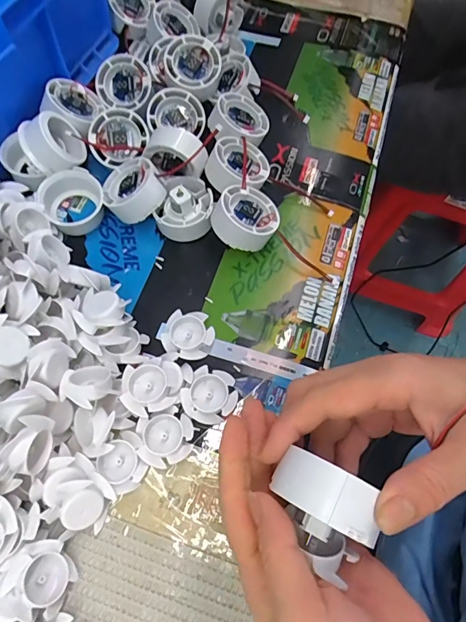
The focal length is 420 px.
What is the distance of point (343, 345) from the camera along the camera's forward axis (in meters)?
1.087

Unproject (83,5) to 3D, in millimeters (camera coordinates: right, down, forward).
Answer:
(-141, -289, 390)

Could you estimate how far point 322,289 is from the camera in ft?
1.156

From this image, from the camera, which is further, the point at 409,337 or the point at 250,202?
the point at 409,337

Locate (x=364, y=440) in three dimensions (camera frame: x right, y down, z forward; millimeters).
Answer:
(76, 75, 241)

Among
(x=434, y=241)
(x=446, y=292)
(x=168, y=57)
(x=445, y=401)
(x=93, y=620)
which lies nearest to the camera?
(x=445, y=401)

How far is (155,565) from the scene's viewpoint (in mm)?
275

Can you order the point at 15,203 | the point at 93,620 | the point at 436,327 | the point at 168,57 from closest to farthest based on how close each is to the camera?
the point at 93,620, the point at 15,203, the point at 168,57, the point at 436,327

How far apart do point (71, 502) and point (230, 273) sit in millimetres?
206

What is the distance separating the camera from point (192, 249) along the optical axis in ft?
1.219

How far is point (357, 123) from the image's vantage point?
16.80 inches

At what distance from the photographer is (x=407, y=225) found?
1.229 meters

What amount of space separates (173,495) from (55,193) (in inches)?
10.67

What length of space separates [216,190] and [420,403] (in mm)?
252

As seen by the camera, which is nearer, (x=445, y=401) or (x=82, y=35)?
(x=445, y=401)

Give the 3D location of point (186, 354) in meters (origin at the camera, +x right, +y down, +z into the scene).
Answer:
(-0.036, 0.033, 0.319)

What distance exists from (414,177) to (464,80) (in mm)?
164

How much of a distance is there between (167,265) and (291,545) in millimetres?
247

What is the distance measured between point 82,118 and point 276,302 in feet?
0.796

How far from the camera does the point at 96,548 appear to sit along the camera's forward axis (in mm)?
278

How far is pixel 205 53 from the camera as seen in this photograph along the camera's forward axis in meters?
0.398

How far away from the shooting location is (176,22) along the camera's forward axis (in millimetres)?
449
